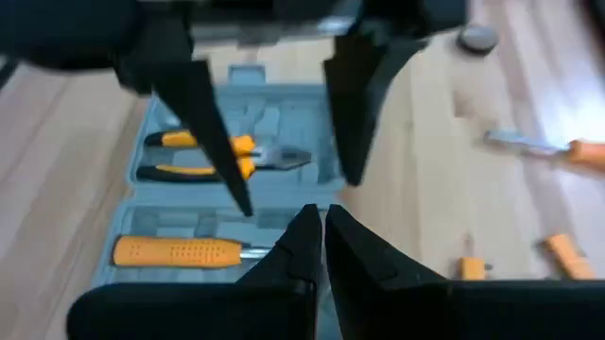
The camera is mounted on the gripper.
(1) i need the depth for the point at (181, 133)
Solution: 30.2 cm
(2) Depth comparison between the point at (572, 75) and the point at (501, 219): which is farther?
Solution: the point at (572, 75)
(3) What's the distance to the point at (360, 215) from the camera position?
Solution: 28.6 cm
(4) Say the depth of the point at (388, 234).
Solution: 27.8 cm
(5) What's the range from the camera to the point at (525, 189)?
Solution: 29.7 cm
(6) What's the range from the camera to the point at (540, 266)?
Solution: 26.4 cm
